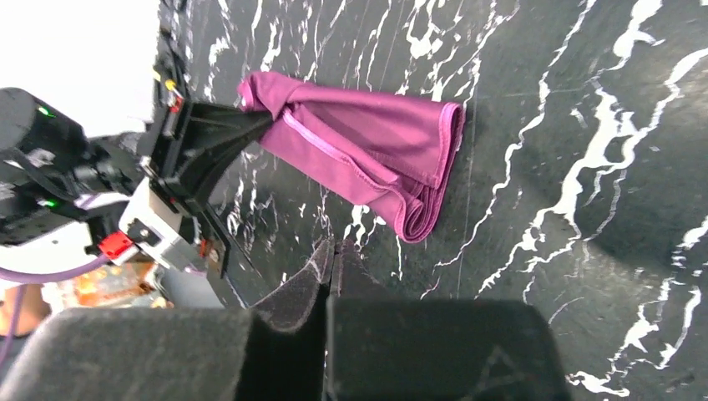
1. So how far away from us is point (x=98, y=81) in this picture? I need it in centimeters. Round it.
63 centimeters.
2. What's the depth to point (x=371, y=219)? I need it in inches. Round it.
12 inches.
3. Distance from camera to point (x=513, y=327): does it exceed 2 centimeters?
Yes.
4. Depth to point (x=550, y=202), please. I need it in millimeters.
197 millimeters.
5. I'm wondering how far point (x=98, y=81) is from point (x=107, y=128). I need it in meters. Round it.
0.09 meters.
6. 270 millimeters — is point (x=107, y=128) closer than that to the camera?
No.
